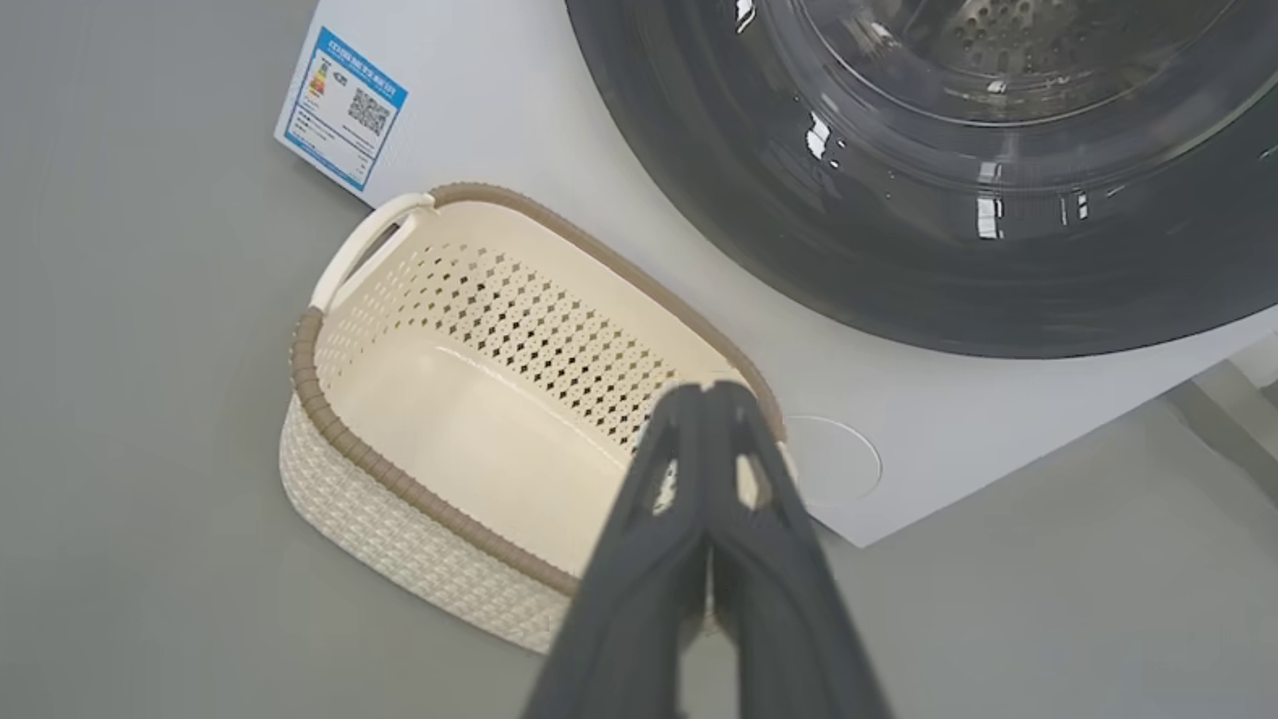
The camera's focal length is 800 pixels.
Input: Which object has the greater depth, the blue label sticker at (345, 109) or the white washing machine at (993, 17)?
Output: The blue label sticker.
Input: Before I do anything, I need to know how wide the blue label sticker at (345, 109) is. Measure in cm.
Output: About 7.0 centimetres.
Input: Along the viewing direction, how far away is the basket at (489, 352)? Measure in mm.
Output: About 598 millimetres.
